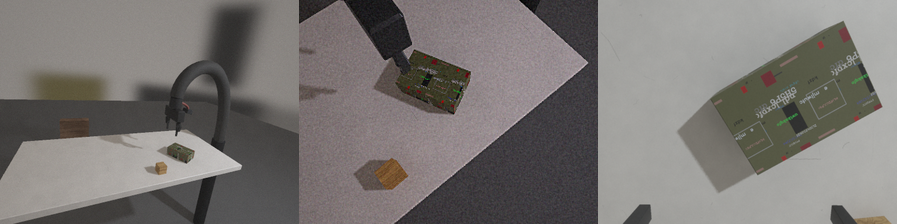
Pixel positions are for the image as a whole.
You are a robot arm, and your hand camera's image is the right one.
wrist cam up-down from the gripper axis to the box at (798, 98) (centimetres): up by 5.2
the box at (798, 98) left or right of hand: right
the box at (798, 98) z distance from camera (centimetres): 19.5
